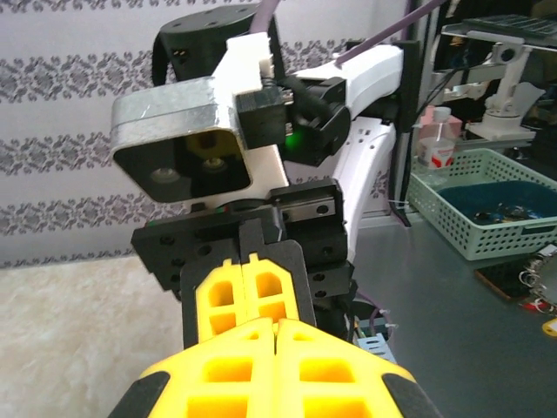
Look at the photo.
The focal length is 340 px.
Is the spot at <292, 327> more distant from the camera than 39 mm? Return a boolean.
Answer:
True
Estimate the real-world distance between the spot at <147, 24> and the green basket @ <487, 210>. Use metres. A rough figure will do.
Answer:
0.77
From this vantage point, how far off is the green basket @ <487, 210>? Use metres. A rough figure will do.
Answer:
0.75
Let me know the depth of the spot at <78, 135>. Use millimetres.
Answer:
638
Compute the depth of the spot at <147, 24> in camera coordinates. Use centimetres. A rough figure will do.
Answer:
56
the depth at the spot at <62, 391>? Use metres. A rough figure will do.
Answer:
0.44
